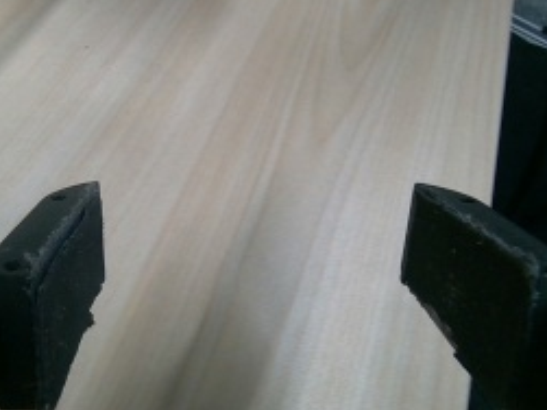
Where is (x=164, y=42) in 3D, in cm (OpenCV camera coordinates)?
(-4.1, -6.1, 17.3)

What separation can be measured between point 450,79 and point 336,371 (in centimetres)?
13.5

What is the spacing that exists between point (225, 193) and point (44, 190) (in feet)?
0.187

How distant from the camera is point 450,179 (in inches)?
7.39

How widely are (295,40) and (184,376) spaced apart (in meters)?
0.135

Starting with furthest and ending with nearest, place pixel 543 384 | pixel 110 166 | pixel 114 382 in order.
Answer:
1. pixel 110 166
2. pixel 114 382
3. pixel 543 384

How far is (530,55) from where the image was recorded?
34.4 centimetres

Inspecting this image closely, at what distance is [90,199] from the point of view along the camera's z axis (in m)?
0.088

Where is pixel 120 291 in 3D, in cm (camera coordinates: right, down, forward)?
(-4.4, 2.5, 13.3)

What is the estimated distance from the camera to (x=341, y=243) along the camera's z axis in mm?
162

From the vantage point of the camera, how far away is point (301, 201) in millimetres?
164

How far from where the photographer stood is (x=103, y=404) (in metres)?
0.121

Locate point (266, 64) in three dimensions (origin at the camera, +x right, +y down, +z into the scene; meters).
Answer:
(-0.003, -0.055, 0.184)

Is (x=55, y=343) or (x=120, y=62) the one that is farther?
(x=120, y=62)

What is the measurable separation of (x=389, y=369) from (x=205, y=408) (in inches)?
2.25

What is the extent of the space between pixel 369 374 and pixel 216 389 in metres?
0.047

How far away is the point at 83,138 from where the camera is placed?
148mm

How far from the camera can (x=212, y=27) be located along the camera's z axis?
183 millimetres

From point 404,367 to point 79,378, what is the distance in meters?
0.096

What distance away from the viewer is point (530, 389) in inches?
2.66

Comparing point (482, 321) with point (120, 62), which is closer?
point (482, 321)

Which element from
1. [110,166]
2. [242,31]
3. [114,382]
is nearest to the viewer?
[114,382]

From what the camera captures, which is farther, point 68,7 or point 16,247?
point 68,7
